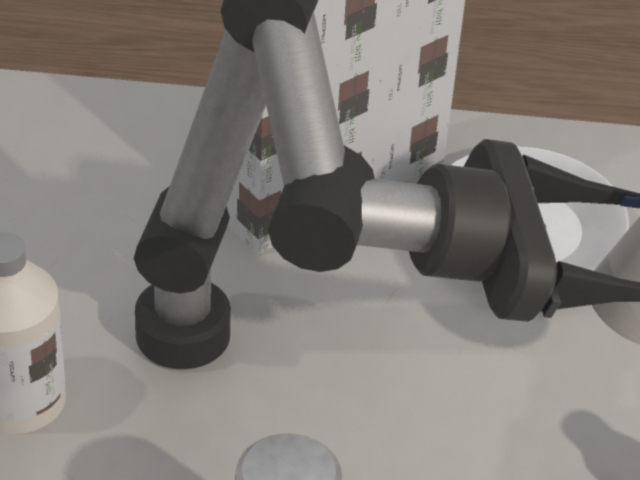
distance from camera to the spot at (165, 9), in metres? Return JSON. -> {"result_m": 3.0}
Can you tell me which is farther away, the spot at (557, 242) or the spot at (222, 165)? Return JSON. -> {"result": "spot at (557, 242)"}
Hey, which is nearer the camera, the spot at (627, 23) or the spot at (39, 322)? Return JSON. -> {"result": "spot at (39, 322)"}
